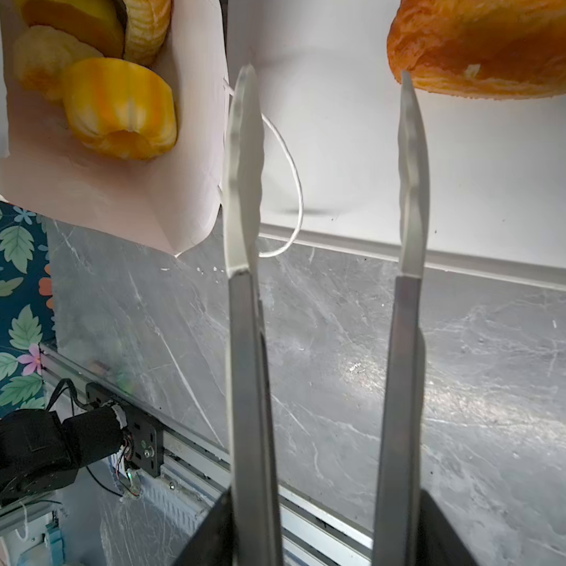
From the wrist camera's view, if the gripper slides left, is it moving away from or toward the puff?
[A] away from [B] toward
[A]
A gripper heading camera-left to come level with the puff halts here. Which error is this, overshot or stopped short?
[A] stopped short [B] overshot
[B]
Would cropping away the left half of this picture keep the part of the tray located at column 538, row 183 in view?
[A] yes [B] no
[A]
